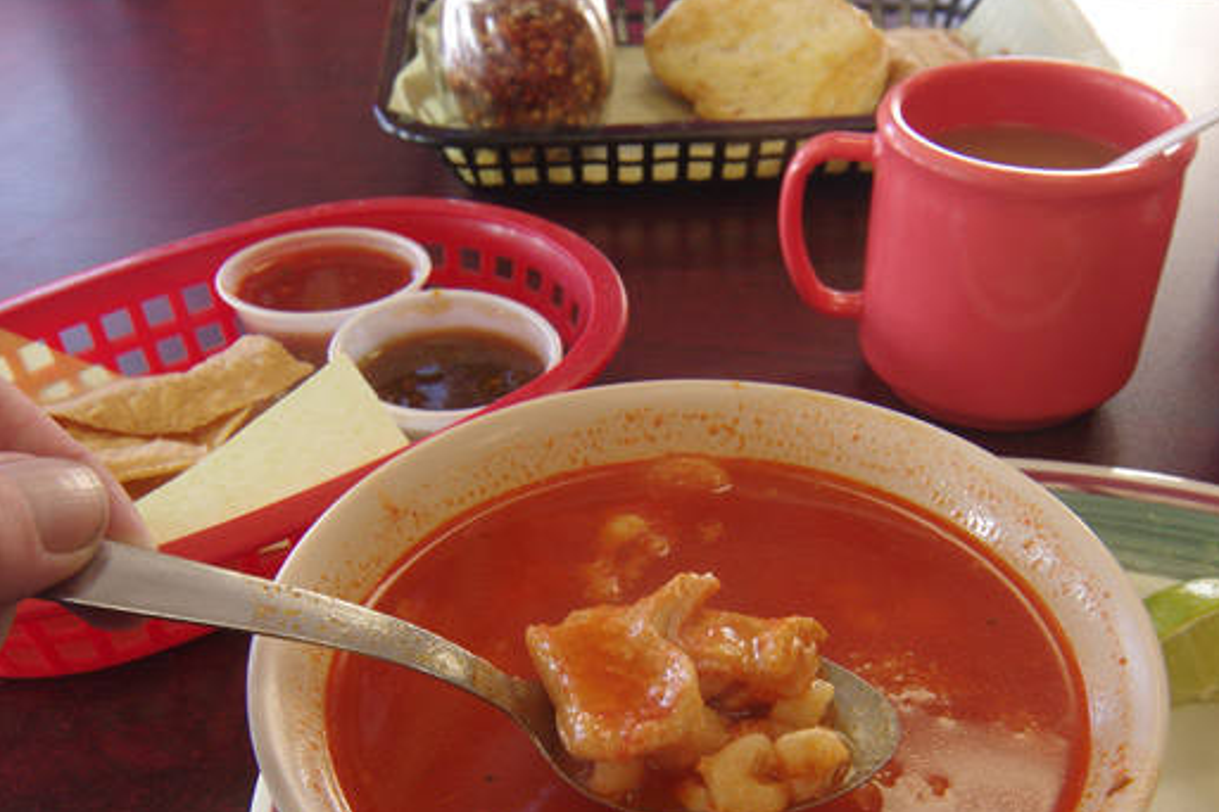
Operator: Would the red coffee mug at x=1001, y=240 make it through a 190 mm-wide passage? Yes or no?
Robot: yes
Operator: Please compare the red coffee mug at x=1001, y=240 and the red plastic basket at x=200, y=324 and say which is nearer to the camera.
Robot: red coffee mug
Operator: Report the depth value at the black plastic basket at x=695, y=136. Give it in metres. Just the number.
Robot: 0.484
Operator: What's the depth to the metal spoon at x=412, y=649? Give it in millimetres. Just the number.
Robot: 258
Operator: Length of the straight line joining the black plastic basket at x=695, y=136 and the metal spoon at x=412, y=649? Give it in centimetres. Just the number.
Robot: 27.5
